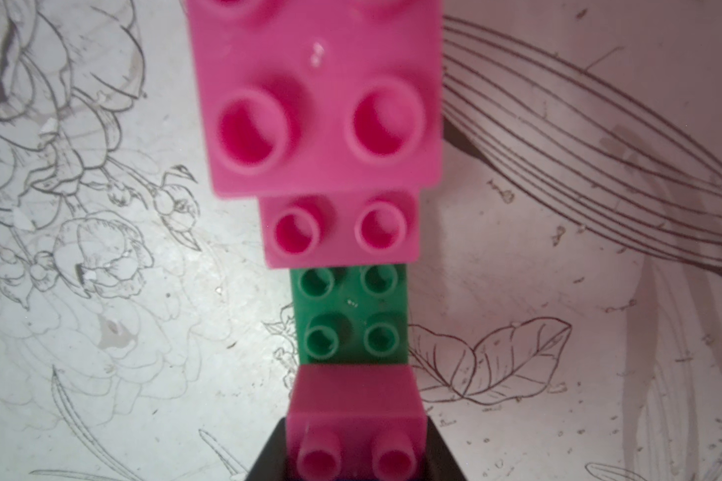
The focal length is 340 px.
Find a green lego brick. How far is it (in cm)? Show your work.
Pixel: (350, 303)
Edges: (294, 318), (406, 313)
Apparent size = √((406 - 294)² + (318 - 313)²) = 112 px
Physical size ≈ 3.1 cm
Distance = focal length · physical size / apparent size = 340 · 3.1 / 112 = 9.4 cm
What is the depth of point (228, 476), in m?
0.130
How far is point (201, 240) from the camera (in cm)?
10.8
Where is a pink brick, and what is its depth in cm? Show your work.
Pixel: (357, 422)
Edges: (286, 424), (426, 424)
Apparent size = 426 - 286 = 140 px
Physical size ≈ 3.2 cm
Distance = focal length · physical size / apparent size = 340 · 3.2 / 140 = 7.8 cm
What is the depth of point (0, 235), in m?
0.108
